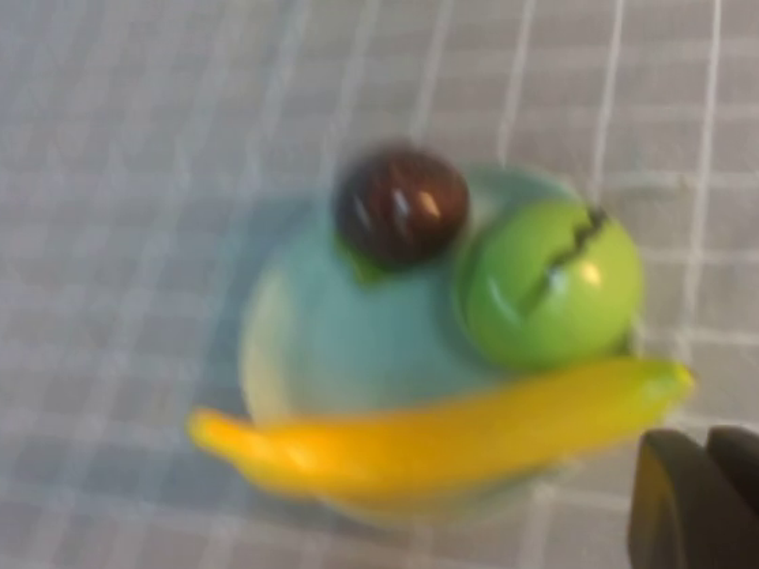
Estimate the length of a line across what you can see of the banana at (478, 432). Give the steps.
True span ≈ 17.4 cm
Endpoints: (230, 462), (669, 409)
Span in pixels = √((669 - 230)² + (462 - 409)²) = 442 px
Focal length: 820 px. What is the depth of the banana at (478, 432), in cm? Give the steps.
Depth = focal length × true span / span in pixels = 820 × 17.4 / 442 = 32.3 cm
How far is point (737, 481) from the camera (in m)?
0.100
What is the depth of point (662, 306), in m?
0.372
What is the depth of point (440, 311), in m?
0.401
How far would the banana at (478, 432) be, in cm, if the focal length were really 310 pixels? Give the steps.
Depth = focal length × true span / span in pixels = 310 × 17.4 / 442 = 12.2 cm
